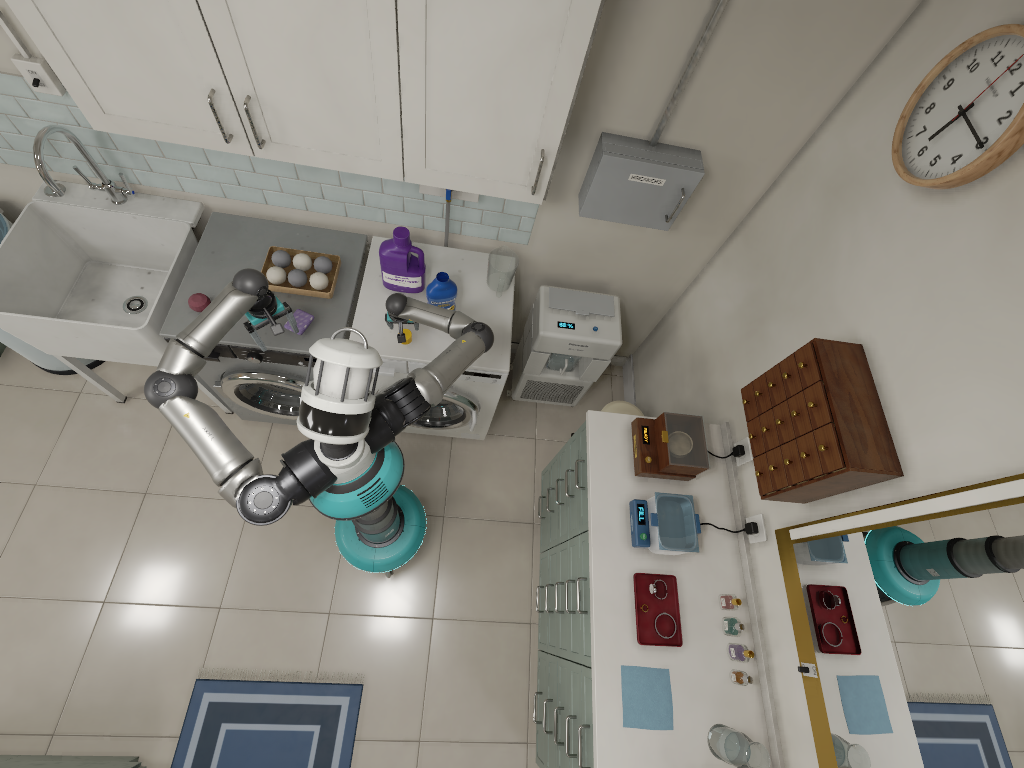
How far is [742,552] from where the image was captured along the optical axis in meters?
1.578

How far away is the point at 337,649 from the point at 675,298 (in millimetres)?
2200

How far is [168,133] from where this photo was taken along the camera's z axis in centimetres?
123.7

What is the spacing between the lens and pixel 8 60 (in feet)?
4.625

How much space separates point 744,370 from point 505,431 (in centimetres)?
128.2

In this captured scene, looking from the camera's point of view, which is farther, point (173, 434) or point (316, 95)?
point (173, 434)

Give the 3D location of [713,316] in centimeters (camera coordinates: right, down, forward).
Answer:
(83.0, -27.8, 195.6)

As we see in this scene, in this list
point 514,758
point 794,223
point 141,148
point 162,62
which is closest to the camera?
point 162,62

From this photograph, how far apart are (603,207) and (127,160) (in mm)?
1713

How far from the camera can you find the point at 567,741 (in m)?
1.476

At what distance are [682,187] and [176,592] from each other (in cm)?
256.7

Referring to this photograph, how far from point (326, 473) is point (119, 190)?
62.47 inches

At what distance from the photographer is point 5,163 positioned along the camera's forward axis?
174.6 centimetres

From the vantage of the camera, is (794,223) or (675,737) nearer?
(675,737)

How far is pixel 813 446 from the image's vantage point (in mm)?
1160

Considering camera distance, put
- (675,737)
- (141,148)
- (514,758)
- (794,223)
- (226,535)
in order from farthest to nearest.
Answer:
1. (226,535)
2. (514,758)
3. (141,148)
4. (794,223)
5. (675,737)

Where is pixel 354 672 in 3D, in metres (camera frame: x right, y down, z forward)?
(-0.669, 1.225, 2.018)

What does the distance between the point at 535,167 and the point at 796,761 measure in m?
1.749

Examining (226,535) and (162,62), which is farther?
(226,535)

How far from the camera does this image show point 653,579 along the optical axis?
150.1 cm

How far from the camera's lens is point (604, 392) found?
280.3cm

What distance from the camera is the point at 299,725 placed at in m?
1.907

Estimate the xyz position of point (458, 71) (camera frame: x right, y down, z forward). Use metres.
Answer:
(-0.120, -0.699, 1.063)
